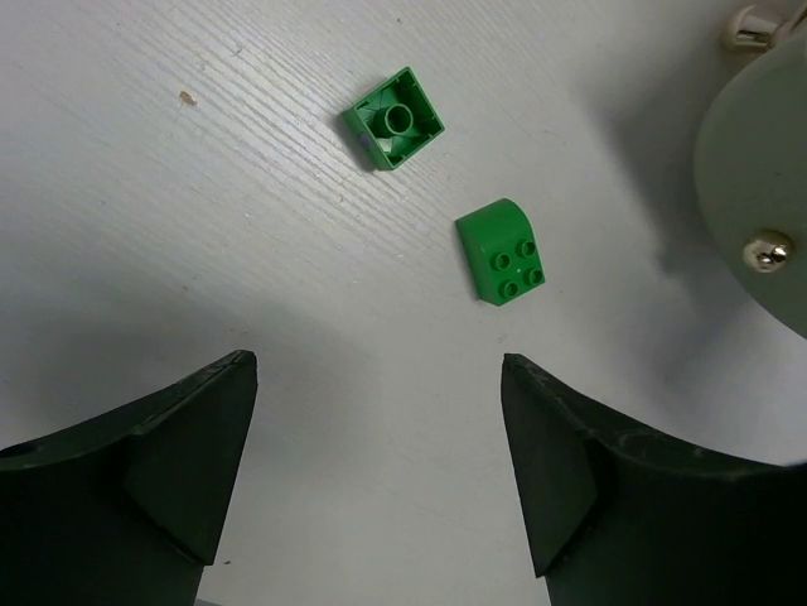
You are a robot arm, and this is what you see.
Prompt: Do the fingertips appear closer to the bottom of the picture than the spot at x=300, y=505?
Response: no

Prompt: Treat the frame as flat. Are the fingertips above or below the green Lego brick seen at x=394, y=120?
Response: below

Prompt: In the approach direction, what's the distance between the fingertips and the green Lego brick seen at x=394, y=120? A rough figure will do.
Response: 12 cm

